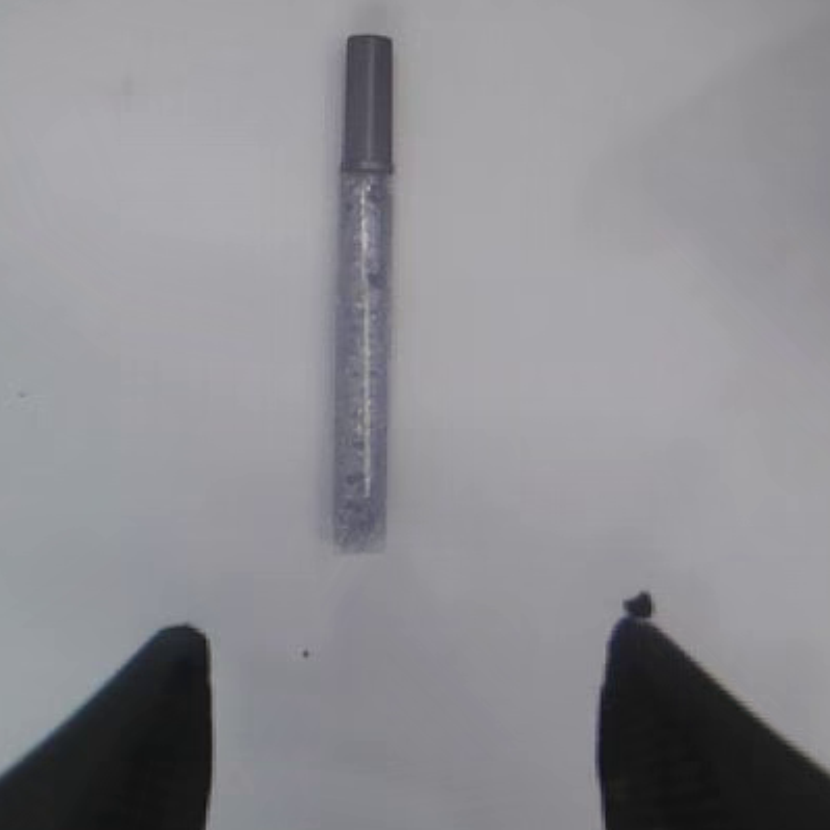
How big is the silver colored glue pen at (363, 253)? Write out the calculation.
Real size ~ 12.8 cm
Endpoints: (357, 550), (369, 36)
Size in the image = sqrt((369 - 357)**2 + (550 - 36)**2) = 514 px
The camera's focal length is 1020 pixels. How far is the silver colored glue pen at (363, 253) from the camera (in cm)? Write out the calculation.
Distance from the camera = focal length * real size / size in the image = 1020 * 12.8 / 514 = 25.4 cm
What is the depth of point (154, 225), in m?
0.259
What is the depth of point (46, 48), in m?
0.251
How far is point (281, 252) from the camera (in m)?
0.263
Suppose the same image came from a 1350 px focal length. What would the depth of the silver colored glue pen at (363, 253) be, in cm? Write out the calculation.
Distance from the camera = focal length * real size / size in the image = 1350 * 12.8 / 514 = 33.6 cm
